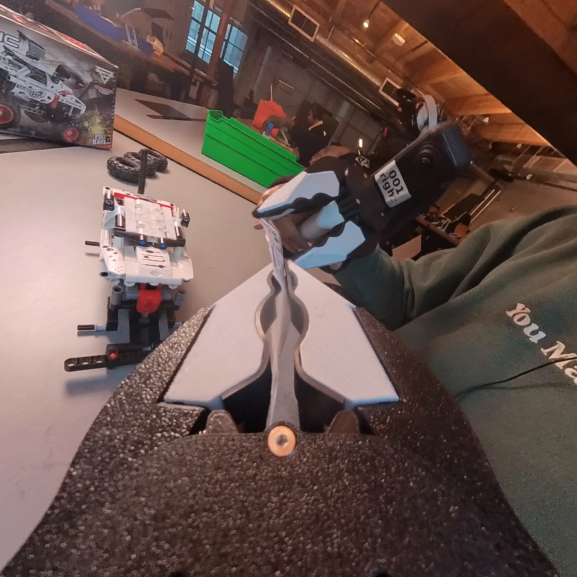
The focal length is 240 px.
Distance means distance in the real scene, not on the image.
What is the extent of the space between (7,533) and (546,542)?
1.004 ft

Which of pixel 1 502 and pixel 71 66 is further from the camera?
pixel 71 66

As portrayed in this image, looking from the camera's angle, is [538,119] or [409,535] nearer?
[409,535]

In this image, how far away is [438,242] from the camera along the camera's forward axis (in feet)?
10.714

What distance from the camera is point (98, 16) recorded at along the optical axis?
199.2 cm

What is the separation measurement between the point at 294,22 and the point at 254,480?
724.8 centimetres

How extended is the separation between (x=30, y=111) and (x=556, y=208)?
0.750 meters

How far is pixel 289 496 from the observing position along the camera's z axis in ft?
0.145

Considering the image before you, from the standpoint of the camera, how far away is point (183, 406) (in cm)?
6.3

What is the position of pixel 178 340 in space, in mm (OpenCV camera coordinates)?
(-37, 18, 82)

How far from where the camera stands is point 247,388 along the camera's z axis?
0.067 meters

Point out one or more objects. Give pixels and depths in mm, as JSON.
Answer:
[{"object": "half-built truck", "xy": [143, 249], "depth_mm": 207}, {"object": "set box", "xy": [53, 103], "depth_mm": 381}]

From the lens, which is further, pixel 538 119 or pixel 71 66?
pixel 538 119

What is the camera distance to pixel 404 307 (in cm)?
39.2

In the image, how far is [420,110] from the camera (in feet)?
3.266

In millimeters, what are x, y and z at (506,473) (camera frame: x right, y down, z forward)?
(162, 137, 180)

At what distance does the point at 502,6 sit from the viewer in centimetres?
285.6

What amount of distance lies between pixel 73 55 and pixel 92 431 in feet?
1.873
